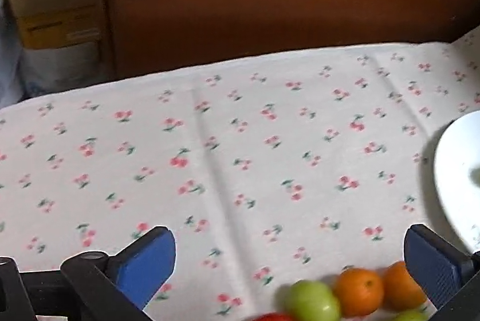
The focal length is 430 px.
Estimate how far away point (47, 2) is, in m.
0.456
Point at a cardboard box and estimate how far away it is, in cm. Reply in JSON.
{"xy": [52, 2], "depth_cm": 46.0}
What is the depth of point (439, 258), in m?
0.114
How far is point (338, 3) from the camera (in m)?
0.420
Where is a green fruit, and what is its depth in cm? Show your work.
Position in the image: (314, 306)
Endpoints: (293, 319), (333, 293)
Span in pixels = √((333 - 293)² + (319 - 293)²) = 48 px
Physical span ≈ 2.7 cm
Distance from the camera = focal length × physical span / span in pixels = 430 × 2.7 / 48 = 24.2 cm
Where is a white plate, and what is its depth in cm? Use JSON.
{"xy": [464, 168], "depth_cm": 33.9}
